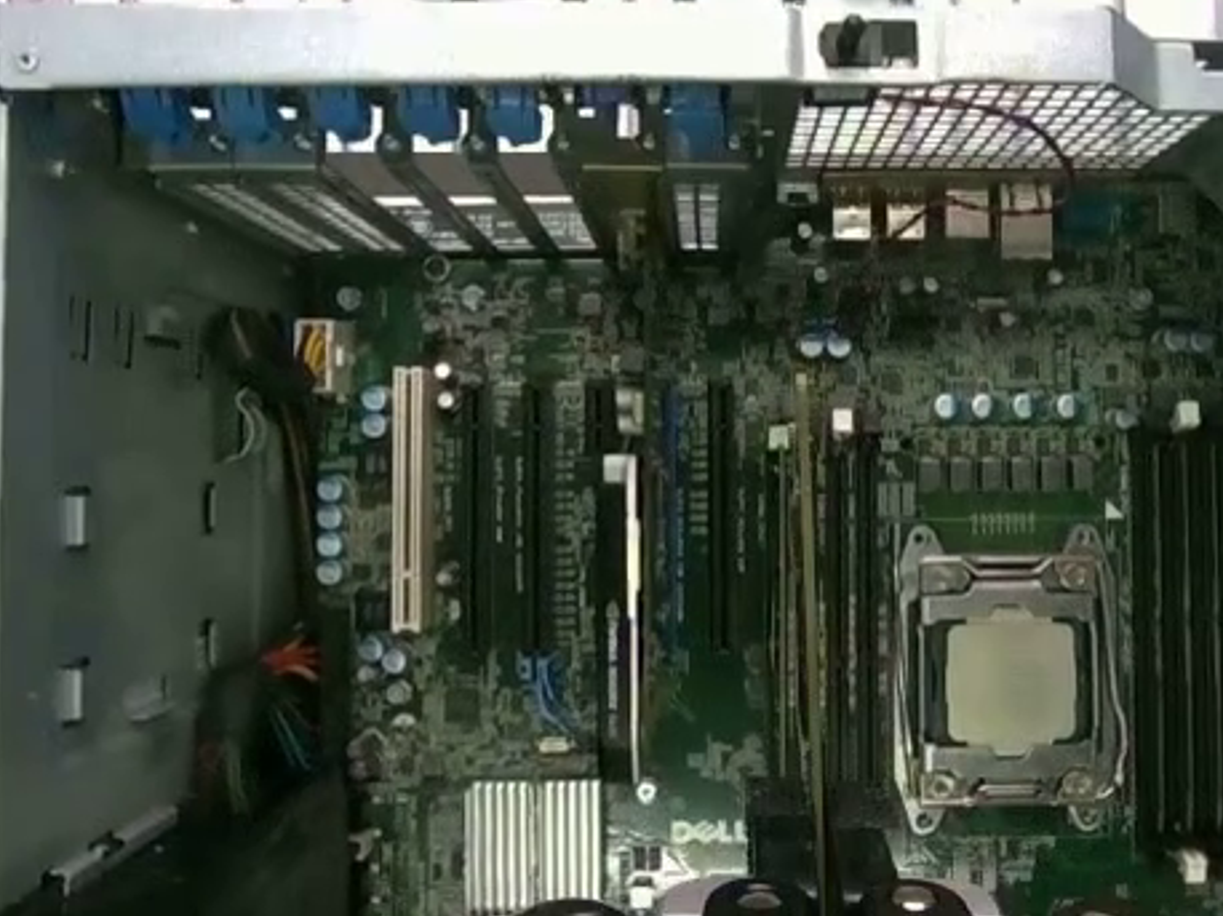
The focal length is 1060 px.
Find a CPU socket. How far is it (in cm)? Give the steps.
Pixel: (1010, 717)
Endpoints: (1009, 556), (1009, 805)
Apparent size = 805 - 556 = 249 px
Actual size ~ 8.3 cm
Depth = focal length * actual size / apparent size = 1060 * 8.3 / 249 = 35.3 cm
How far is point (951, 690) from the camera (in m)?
0.35
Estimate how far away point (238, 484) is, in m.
0.31
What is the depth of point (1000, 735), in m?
0.35
